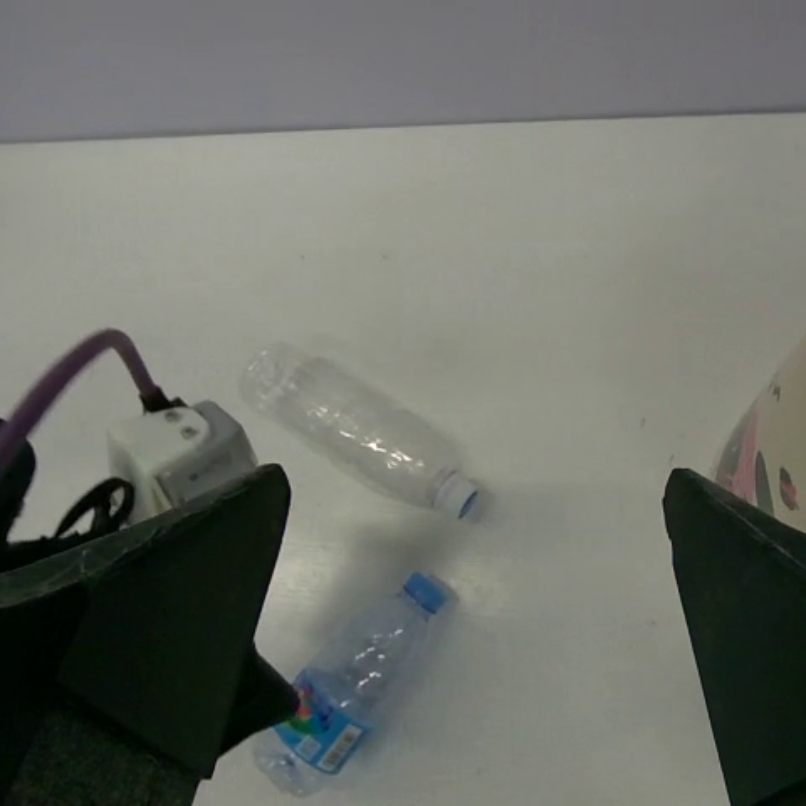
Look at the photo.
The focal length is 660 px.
I need to line up with the bin near x=778, y=420. How far sideways? right: 0.136 meters
How far forward must the end effector still travel before its fingertips come level with the bin near x=778, y=420? approx. 0.110 meters
right shift needed to reach the capless bottle near x=355, y=430? no
